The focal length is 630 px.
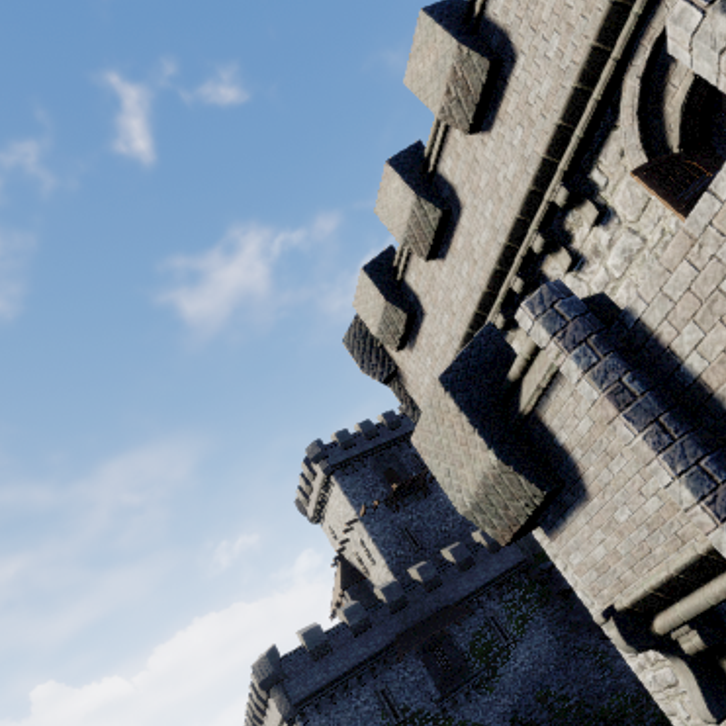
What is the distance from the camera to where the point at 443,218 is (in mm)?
12423

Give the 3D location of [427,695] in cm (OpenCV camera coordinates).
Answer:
(440, 2149, 4006)

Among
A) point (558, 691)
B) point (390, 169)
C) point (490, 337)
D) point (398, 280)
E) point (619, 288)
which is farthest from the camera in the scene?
point (558, 691)

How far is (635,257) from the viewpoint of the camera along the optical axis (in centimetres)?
941

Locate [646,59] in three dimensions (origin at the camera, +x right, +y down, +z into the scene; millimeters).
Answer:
(3890, -4123, 8179)

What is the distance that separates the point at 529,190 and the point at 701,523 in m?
6.87

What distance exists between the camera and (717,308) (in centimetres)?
490

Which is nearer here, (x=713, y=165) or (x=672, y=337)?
(x=672, y=337)

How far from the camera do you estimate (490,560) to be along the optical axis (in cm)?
4618

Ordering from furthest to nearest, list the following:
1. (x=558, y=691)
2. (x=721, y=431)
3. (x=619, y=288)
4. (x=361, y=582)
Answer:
(x=361, y=582)
(x=558, y=691)
(x=619, y=288)
(x=721, y=431)

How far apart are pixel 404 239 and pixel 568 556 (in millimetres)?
8174

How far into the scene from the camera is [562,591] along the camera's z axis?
4505 cm

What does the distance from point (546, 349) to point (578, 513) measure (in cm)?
187

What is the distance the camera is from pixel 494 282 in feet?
39.3

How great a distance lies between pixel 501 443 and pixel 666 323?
218 centimetres

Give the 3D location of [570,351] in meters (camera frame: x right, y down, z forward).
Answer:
(2.01, -0.11, 5.80)

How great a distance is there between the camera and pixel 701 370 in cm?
519

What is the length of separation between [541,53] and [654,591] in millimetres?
7846

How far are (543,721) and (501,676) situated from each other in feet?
12.0

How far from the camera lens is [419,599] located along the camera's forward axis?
143ft

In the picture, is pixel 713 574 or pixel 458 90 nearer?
pixel 713 574

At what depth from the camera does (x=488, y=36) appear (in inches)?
403
